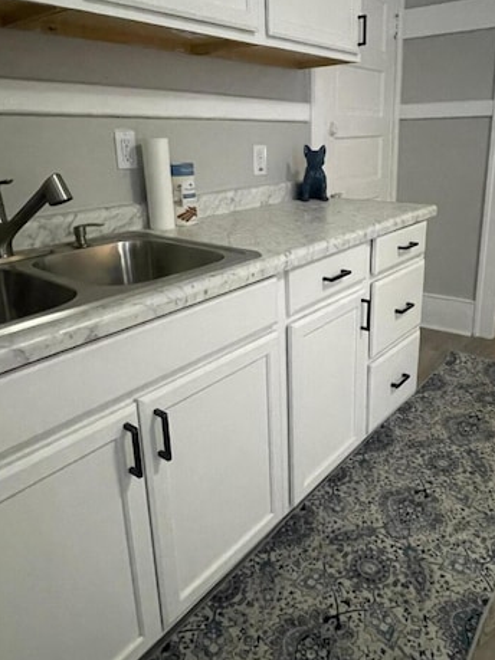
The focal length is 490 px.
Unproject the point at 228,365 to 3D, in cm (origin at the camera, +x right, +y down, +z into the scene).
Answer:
(-4, 8, 123)

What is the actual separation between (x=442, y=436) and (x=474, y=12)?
2.19 meters

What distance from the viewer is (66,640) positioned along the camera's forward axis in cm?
106

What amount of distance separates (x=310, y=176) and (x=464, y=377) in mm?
1265

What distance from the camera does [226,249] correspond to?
4.32 ft

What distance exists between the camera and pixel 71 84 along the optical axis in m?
1.39

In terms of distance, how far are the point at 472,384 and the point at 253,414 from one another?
4.84ft

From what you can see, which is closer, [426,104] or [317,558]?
[317,558]

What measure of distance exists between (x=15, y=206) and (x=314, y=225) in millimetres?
904

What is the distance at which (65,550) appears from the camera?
100 centimetres

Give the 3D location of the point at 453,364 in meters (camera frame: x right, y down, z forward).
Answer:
(1.10, 0.17, 2.56)

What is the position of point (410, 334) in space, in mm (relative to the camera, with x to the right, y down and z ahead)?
(719, 8, 2108)

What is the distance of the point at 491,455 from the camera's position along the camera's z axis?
1.88 m

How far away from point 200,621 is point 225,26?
1.62 metres

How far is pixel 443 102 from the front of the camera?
2604mm

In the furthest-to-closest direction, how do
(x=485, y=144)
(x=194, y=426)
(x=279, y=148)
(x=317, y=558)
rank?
(x=485, y=144)
(x=279, y=148)
(x=317, y=558)
(x=194, y=426)

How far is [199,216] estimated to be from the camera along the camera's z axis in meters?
1.83

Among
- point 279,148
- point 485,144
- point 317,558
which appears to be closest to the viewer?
point 317,558

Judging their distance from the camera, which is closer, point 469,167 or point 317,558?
point 317,558

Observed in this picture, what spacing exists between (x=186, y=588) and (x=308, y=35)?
5.61ft

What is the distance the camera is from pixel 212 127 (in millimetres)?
1804

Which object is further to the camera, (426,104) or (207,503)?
(426,104)

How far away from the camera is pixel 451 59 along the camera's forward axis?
252 centimetres
